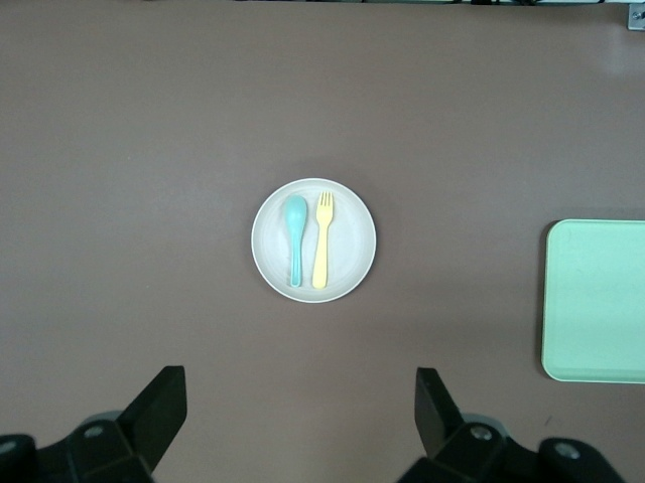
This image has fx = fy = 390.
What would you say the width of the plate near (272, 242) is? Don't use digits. Twenty centimetres
